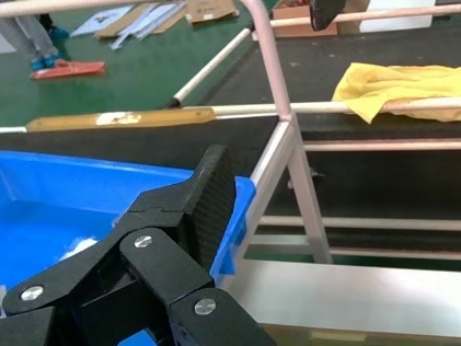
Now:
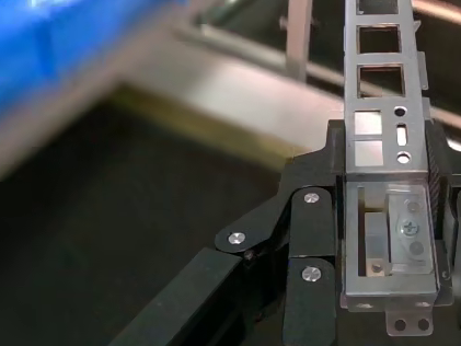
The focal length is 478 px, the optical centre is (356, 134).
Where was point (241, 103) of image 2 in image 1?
[286, 299]
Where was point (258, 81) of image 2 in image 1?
[293, 273]
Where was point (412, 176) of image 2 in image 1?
out of view
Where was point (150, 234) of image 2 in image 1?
out of view
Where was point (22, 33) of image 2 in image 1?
out of view
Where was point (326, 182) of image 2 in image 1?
out of view
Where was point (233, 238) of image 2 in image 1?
on the gripper
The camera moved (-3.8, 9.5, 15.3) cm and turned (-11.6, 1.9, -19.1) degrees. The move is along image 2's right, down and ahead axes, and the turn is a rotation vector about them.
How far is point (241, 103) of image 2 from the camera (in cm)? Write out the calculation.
Match in image 1: (286, 299)
Lens distortion: small
With the camera's turn undone = (286, 299) rotated by (11.6, -1.9, 19.1) degrees = (240, 166)
Parallax in y = 166 - 103 = 63 px
Pixels from centre = 166 - 134 = 32 px
Depth = (focal length · move down - pixels from centre · move ahead) / parallax = (478 · 9.5 - 32 · 15.3) / 63 = (4541 - 489.6) / 63 = 4051.4 / 63 = 64.3 cm
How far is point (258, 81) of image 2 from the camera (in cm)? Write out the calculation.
Match in image 1: (293, 273)
Lens distortion: small
With the camera's turn undone = (293, 273) rotated by (11.6, -1.9, 19.1) degrees = (254, 145)
Parallax in y = 145 - 81 = 64 px
Pixels from centre = 145 - 134 = 11 px
Depth = (focal length · move down - pixels from centre · move ahead) / parallax = (478 · 9.5 - 11 · 15.3) / 64 = (4541 - 168.3) / 64 = 4372.7 / 64 = 68.3 cm
